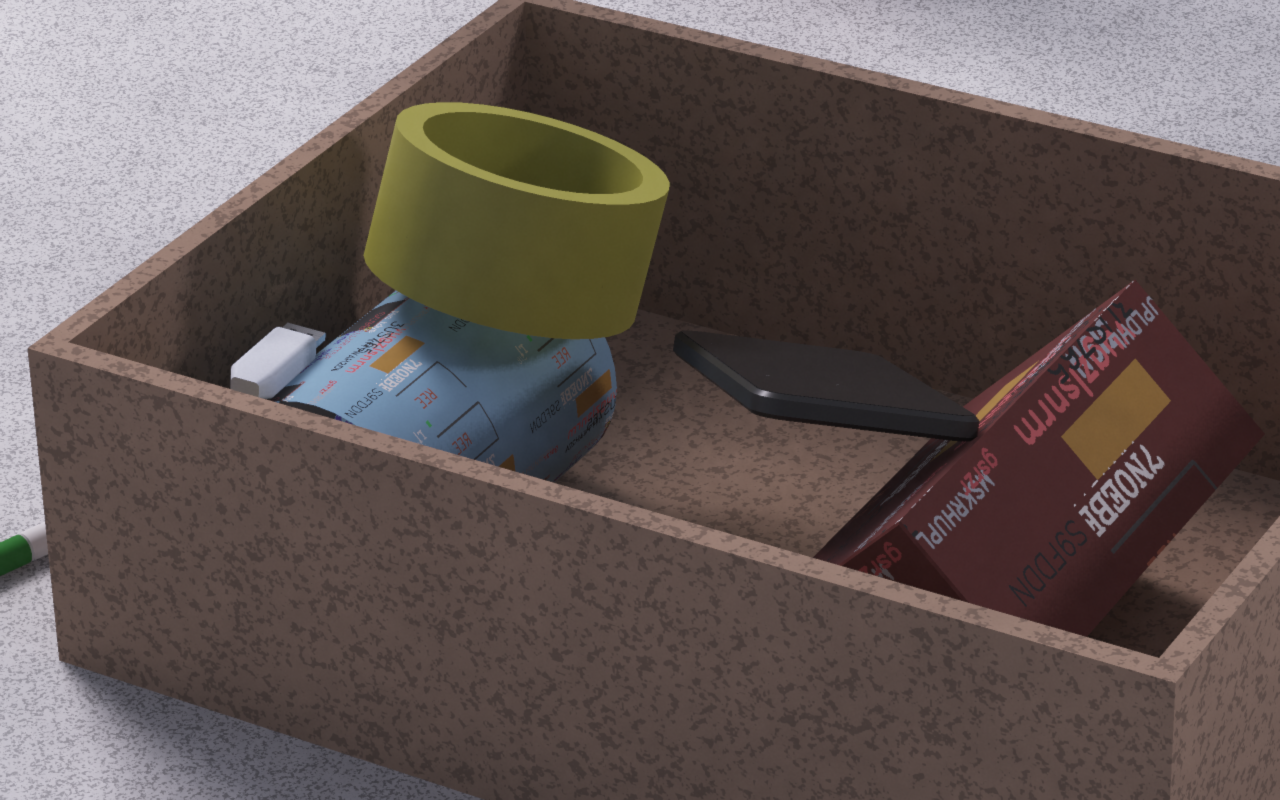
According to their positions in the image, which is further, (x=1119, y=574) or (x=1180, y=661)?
(x=1119, y=574)

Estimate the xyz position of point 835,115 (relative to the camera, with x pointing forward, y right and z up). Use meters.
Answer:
(1.638, 0.069, 0.101)

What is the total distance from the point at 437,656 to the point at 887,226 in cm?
29.1

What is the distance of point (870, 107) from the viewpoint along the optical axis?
162.9cm

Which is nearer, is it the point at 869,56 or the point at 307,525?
the point at 307,525

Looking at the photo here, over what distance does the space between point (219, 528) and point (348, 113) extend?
8.02 inches

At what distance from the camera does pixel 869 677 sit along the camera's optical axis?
1357mm

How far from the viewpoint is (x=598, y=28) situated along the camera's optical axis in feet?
5.494

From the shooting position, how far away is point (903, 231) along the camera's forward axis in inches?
64.82

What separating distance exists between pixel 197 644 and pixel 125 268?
303 mm

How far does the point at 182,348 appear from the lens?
1.539 metres

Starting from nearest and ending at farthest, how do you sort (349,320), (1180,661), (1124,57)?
(1180,661)
(349,320)
(1124,57)

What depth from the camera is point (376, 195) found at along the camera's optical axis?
1.627 metres

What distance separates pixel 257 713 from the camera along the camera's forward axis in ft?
4.919

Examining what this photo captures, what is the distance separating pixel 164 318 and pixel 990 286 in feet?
0.995

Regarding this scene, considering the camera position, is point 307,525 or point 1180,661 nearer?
point 1180,661

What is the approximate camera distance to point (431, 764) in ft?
4.818

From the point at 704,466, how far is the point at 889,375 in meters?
0.134

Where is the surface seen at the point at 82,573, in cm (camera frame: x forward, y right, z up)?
(151.1, -18.2, -5.7)

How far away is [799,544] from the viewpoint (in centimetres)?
158.3

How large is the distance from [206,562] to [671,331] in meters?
0.288

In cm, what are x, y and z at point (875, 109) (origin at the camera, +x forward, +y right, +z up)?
(162.8, 8.3, 10.2)

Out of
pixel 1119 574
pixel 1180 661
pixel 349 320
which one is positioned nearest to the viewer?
pixel 1180 661
